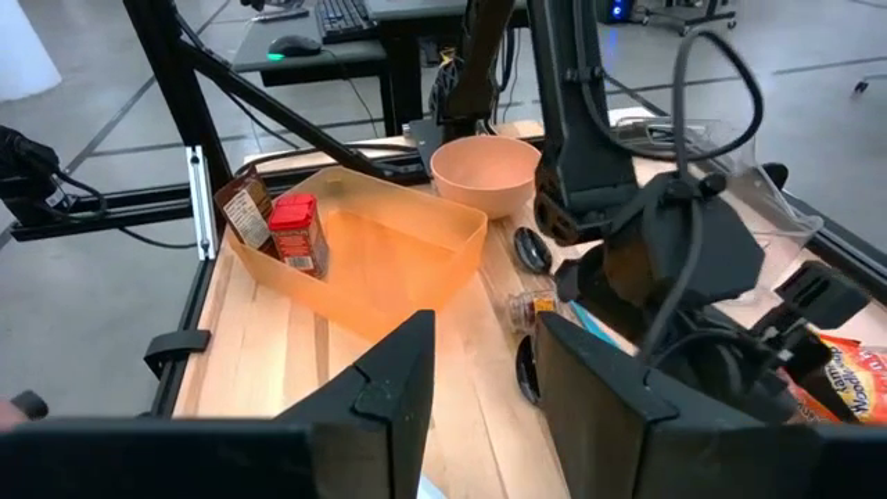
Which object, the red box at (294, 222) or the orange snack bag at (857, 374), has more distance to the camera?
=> the red box
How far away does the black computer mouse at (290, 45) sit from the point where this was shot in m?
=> 1.091 metres
